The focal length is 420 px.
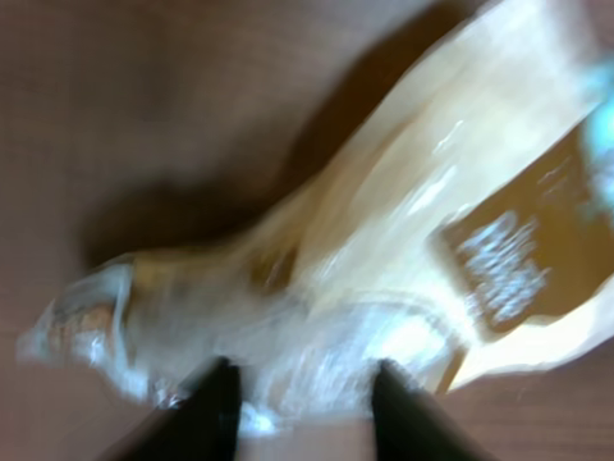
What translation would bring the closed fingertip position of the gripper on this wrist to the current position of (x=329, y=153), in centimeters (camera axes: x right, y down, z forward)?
(1.1, -6.5, 7.0)

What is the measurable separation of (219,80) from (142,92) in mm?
29

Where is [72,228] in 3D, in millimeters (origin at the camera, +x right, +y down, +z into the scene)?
(-103, -1, 180)

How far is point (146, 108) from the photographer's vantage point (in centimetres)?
15.4

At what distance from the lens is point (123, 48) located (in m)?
0.144

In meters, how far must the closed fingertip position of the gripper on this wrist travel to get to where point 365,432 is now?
0.192

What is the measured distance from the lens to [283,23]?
0.463 feet

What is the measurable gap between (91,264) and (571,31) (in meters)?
0.214

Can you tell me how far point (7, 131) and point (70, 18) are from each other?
52 mm

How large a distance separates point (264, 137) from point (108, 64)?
0.199 ft

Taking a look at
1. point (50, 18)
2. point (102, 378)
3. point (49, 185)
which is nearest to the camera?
point (50, 18)

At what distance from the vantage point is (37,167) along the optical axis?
0.541 feet

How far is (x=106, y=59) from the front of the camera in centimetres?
14.5

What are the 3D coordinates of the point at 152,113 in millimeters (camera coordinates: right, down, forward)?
(-58, -44, 155)

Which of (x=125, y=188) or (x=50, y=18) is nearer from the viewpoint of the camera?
(x=50, y=18)

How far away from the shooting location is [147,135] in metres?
0.159

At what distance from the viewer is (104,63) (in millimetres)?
146

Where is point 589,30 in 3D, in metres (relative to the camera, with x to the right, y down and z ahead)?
(0.098, -0.070, 0.145)

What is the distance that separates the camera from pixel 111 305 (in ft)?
0.530

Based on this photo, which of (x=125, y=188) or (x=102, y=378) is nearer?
(x=125, y=188)

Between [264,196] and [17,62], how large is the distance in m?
0.101

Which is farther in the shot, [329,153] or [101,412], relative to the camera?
[101,412]

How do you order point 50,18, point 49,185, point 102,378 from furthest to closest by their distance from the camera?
point 102,378, point 49,185, point 50,18

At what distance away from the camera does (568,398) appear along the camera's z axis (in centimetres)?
24.7

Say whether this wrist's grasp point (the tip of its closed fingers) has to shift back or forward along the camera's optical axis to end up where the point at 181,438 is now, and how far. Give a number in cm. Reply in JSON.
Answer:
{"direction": "back", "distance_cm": 3.5}

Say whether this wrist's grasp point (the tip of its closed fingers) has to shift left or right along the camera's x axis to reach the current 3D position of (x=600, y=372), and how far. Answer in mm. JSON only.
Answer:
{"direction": "right", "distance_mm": 169}

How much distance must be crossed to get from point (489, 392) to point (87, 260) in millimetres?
229
